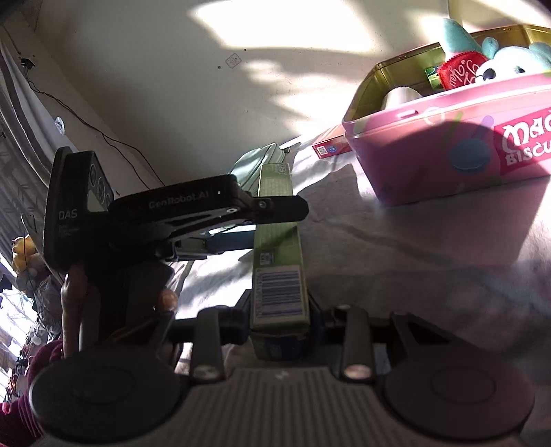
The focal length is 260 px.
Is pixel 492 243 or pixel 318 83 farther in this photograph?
pixel 318 83

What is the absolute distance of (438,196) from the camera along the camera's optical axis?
16.0 centimetres

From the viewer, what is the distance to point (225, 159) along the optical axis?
0.670 m

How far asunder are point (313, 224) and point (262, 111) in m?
0.393

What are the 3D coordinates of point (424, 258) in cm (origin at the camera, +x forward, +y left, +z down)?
(13.8, -8.6, 1.2)

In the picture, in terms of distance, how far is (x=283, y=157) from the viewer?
444 mm

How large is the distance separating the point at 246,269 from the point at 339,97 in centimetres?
37.4

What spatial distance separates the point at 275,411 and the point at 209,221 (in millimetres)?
127

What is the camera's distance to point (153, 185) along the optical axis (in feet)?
2.806

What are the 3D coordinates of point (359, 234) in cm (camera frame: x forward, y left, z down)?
(19.0, -5.9, -0.3)

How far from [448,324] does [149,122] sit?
2.742 ft

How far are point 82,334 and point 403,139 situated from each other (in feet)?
0.804

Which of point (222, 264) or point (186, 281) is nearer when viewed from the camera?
point (222, 264)

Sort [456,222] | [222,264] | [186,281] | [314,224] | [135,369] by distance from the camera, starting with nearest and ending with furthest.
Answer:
[135,369] → [456,222] → [314,224] → [222,264] → [186,281]

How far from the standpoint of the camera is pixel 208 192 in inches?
5.33

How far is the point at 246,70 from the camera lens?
0.447 meters

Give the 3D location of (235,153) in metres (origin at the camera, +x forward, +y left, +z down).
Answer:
(0.642, 0.122, -0.224)

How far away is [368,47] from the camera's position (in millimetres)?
328

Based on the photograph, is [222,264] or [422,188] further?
[222,264]

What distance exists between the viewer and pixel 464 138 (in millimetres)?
120

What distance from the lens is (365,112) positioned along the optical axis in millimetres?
213

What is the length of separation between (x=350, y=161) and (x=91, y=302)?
288mm

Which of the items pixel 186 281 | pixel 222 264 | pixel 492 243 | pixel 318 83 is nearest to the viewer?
pixel 492 243
